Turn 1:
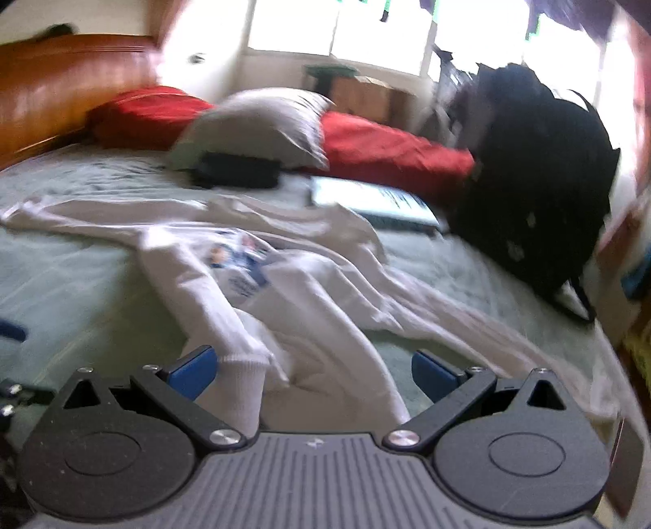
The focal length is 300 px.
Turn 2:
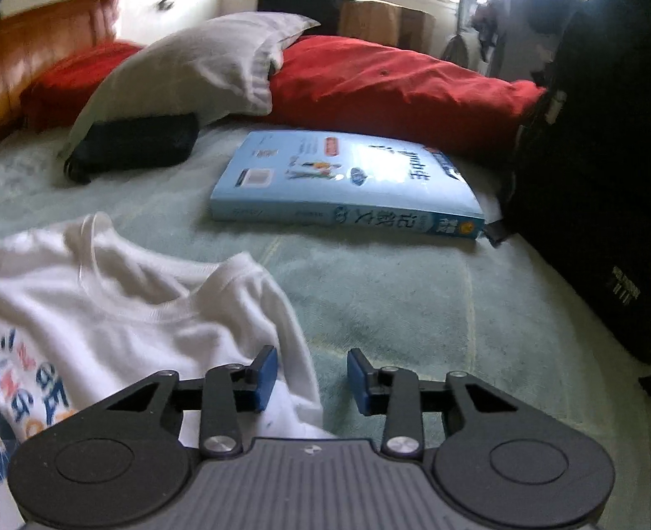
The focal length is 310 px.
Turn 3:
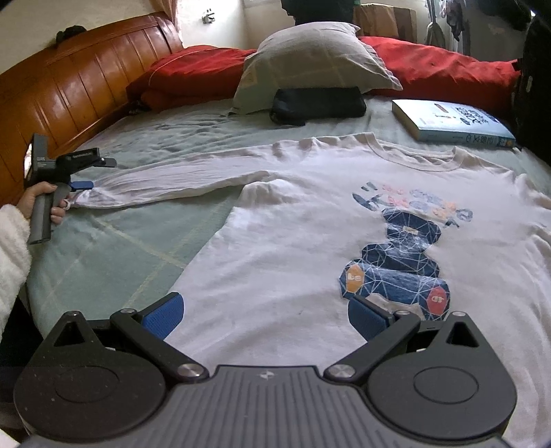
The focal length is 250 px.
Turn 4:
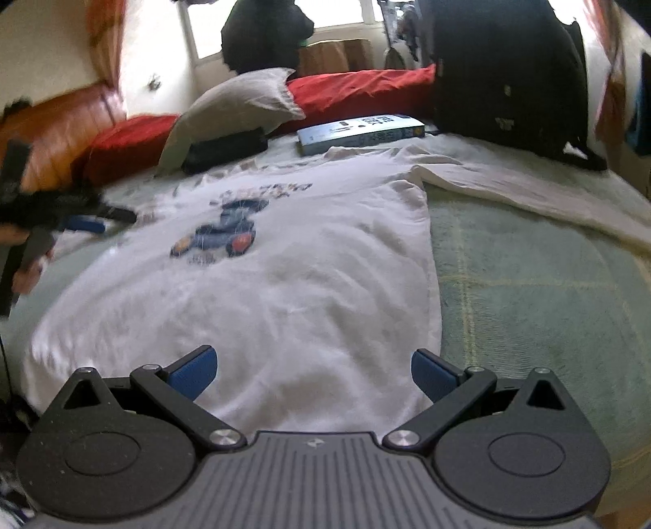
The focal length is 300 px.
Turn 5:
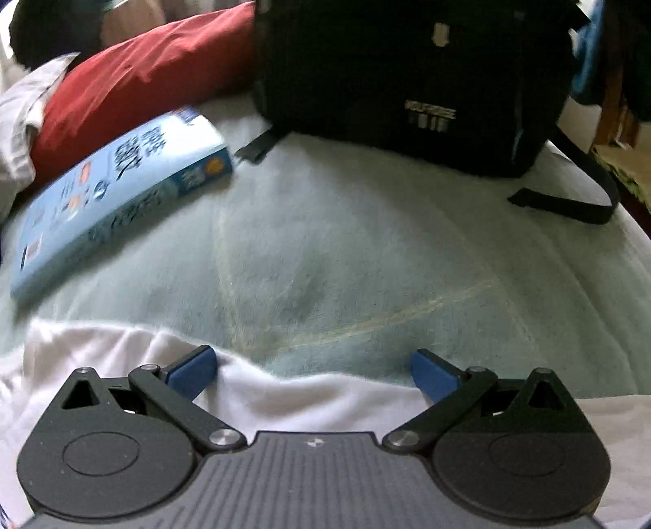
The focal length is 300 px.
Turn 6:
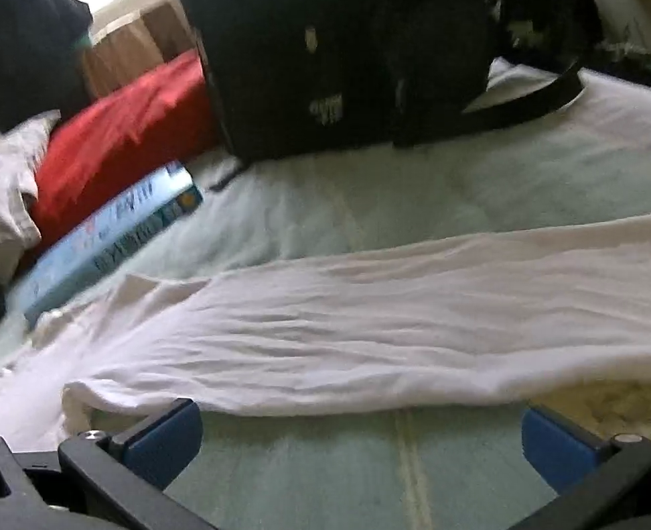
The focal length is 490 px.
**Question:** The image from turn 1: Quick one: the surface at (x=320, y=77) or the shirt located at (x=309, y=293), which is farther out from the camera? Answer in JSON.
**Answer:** {"value": "surface at (x=320, y=77)"}

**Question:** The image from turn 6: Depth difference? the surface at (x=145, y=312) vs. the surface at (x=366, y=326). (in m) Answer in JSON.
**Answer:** {"value_m": 0.114}

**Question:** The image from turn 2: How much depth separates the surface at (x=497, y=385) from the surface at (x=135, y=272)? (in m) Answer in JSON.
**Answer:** {"value_m": 0.040}

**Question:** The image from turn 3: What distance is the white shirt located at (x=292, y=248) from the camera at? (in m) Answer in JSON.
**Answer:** {"value_m": 0.253}

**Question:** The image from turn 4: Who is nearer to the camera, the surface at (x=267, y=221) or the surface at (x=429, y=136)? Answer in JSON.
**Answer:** {"value": "surface at (x=267, y=221)"}

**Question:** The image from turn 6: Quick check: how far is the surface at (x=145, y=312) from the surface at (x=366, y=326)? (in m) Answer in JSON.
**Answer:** {"value_m": 0.196}

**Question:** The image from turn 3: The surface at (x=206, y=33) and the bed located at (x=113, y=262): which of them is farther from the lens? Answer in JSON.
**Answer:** {"value": "surface at (x=206, y=33)"}

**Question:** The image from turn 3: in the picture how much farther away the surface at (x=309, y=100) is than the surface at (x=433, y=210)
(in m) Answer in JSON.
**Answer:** {"value_m": 0.268}

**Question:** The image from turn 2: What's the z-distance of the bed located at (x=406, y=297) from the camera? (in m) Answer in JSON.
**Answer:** {"value_m": 0.215}

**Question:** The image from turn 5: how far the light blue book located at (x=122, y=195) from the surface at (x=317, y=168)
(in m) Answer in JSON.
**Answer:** {"value_m": 0.170}

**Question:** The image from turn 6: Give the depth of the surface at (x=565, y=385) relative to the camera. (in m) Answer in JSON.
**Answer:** {"value_m": 0.173}

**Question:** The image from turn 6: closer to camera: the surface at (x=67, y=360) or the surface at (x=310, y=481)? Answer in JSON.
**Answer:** {"value": "surface at (x=310, y=481)"}

